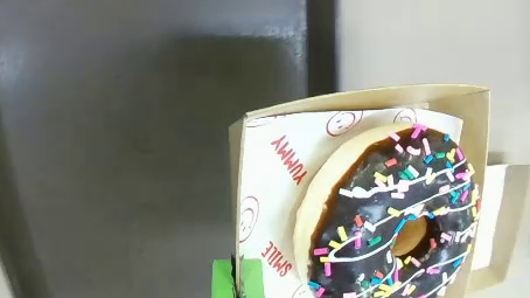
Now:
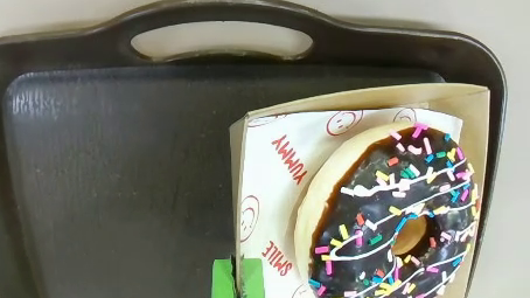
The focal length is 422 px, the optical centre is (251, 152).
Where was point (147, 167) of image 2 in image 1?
[80, 3]
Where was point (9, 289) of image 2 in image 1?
out of view
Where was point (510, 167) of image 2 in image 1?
out of view
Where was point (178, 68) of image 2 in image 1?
out of view
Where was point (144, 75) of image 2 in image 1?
out of view
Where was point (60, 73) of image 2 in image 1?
out of view
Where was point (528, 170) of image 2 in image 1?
out of view
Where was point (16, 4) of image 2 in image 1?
out of view
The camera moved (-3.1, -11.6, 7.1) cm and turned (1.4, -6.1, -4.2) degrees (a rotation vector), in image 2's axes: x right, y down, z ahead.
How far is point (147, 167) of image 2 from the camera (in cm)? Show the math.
Match in image 1: (80, 3)
Lens distortion: too large to triangulate
Depth ≈ 22.0 cm
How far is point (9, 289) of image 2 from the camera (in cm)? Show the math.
Match in image 1: out of view, so can't triangulate
Depth ≈ 22.5 cm
